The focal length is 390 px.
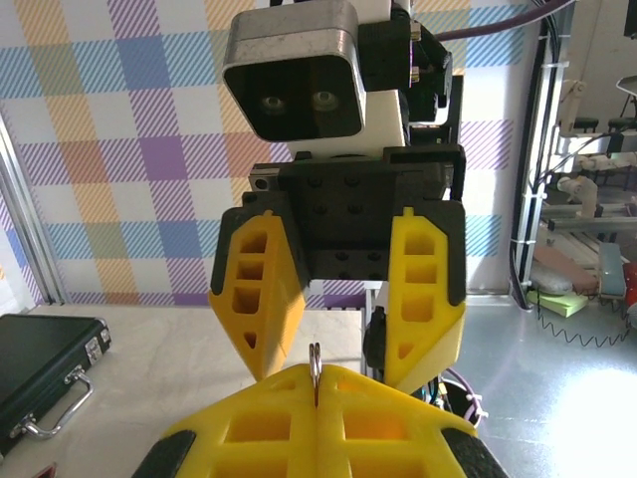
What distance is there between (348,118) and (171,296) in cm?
86.4

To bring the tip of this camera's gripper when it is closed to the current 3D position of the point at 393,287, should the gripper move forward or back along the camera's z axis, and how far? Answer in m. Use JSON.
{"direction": "forward", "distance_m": 0.038}

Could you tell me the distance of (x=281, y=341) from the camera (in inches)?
6.02

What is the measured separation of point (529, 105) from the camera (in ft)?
2.110

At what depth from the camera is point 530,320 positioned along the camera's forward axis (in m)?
0.693

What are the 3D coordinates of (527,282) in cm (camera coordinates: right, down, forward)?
(40.9, 8.0, 74.2)

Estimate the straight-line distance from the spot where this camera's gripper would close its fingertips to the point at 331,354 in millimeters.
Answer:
578

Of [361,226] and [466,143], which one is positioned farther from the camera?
[466,143]

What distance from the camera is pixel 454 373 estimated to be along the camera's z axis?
1.880 feet

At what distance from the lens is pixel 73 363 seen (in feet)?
1.958

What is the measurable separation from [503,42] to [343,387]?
713 millimetres

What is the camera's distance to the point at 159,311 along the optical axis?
2.637 ft

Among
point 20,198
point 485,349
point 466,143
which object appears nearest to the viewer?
point 485,349

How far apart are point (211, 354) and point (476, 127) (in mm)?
604

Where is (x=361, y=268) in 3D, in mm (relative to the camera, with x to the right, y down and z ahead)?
(24, 14, 192)

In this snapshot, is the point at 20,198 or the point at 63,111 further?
the point at 20,198

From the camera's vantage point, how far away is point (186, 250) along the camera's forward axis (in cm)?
85.8

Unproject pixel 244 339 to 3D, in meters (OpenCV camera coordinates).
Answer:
(-0.024, 0.035, 0.137)

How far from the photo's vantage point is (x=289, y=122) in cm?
14.0

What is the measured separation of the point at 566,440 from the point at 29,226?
1.037m

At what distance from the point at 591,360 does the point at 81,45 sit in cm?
101.6

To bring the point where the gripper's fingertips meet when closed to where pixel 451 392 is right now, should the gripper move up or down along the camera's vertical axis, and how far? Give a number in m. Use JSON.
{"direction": "down", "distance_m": 0.181}

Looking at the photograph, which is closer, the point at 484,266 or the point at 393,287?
the point at 393,287

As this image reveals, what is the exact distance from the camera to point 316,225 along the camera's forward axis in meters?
0.183

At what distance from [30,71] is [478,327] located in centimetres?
96.3

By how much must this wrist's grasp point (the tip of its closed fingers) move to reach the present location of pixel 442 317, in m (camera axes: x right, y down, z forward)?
(0.041, -0.011, 0.032)

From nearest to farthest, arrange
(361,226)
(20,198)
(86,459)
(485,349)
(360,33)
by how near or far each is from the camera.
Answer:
1. (360,33)
2. (361,226)
3. (86,459)
4. (485,349)
5. (20,198)
